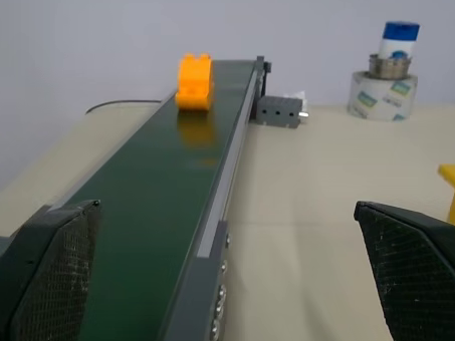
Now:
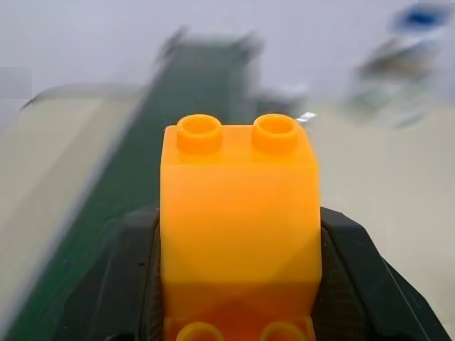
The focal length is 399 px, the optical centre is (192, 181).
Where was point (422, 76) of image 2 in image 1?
[403, 78]
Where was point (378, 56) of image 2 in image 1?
[369, 66]
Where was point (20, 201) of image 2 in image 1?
[81, 167]
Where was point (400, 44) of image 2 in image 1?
[381, 52]
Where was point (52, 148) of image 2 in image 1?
[104, 138]
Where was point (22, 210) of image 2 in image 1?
[82, 172]
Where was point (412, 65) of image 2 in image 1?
[393, 69]
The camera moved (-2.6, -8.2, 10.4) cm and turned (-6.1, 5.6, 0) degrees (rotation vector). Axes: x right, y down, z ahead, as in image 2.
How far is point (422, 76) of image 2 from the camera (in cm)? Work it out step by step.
Match in image 1: (403, 78)
Lens distortion: small
Corrected for the turn = (403, 78) rotated by (6.1, -5.6, 0) degrees = (361, 37)
Disparity in x = 361 - 422 = -61 px
Pixels from centre = 361 - 192 = 169 px
Depth = (focal length · move right - pixels from centre · move ahead) / disparity = (399 · (-2.6) - 169 · 10.4) / (-61) = (-1037.4 - 1757.6) / (-61) = -2795 / (-61) = 45.8 cm
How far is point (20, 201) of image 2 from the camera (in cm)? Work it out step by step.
Match in image 1: (81, 167)
Lens distortion: small
Corrected for the turn = (81, 167) rotated by (6.1, -5.6, 0) degrees = (36, 123)
Disparity in y = 123 - 201 = -78 px
Pixels from centre = 123 - 181 = -58 px
Depth = (focal length · move down - pixels from centre · move ahead) / disparity = (399 · (-8.2) - (-58) · 10.4) / (-78) = (-3271.8 - (-603.2)) / (-78) = -2668.6 / (-78) = 34.2 cm
